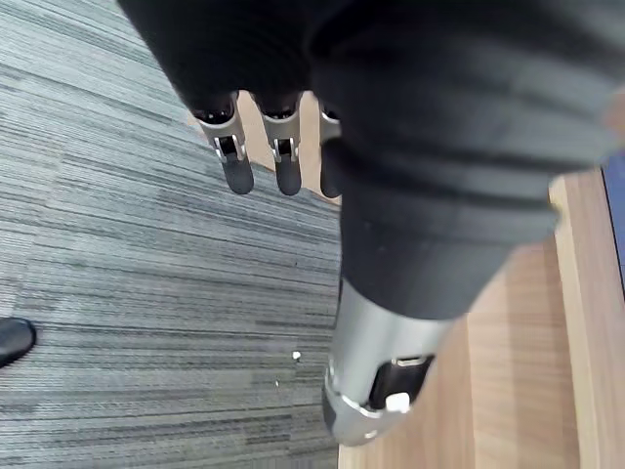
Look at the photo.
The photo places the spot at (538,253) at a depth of 679 mm.
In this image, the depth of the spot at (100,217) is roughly 513 mm.
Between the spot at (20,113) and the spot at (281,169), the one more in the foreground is the spot at (281,169).
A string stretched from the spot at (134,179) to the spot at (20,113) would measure 195 mm.
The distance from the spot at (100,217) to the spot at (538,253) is 895 mm.
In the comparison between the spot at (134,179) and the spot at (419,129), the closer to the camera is the spot at (419,129).
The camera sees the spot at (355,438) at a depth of 92 mm.
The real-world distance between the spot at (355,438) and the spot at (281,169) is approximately 127 mm.
